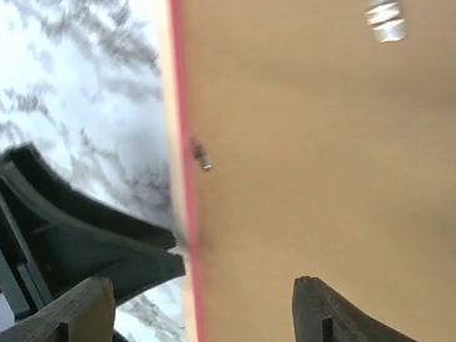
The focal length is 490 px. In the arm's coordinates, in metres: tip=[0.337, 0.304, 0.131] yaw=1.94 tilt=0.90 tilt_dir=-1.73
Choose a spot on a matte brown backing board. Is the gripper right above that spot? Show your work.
Matte brown backing board: at (431, 173)
Spot straight below the gripper: (391, 190)
Gap right in the picture ≈ 0.016 m
Gap up in the picture ≈ 0.012 m
Picture right, in the arm's axes = (cos(yaw), sin(yaw)) = (cos(1.94), sin(1.94)) = (-0.361, 0.933)
Picture up, in the arm's axes = (-sin(yaw), cos(yaw)) = (-0.933, -0.361)
Move = gap right × picture right + gap up × picture up = 0.016 × (-0.361, 0.933) + 0.012 × (-0.933, -0.361) = (-0.017, 0.011) m
Target = tip + move = (0.337, 0.304) + (-0.017, 0.011) = (0.320, 0.315) m
Distance to move = √((-0.017)² + 0.011²) = 0.02025 m
Lined up (within 0.02 m)? 0.02025 ≥ 0.02, so no
